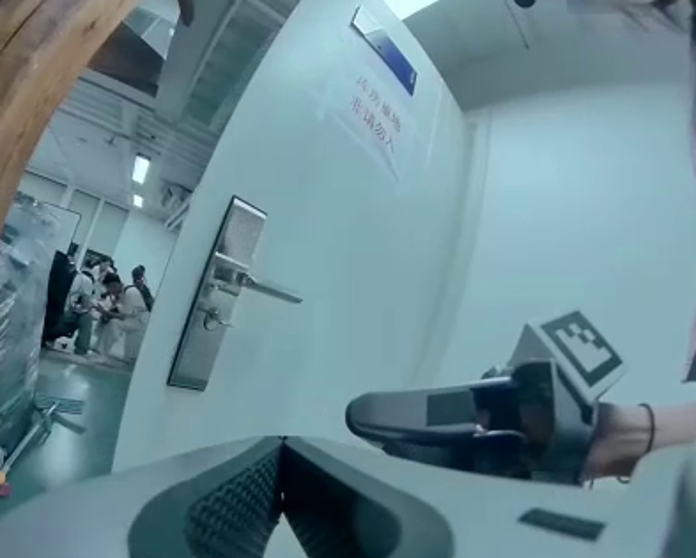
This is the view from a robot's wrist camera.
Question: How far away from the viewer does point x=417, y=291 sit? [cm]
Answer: 87

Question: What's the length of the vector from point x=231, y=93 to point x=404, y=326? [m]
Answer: 2.19

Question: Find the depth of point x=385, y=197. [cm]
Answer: 71

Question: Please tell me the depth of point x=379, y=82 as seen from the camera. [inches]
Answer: 26

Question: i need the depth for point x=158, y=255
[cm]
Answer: 348

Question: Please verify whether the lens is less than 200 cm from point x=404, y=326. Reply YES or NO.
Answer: YES

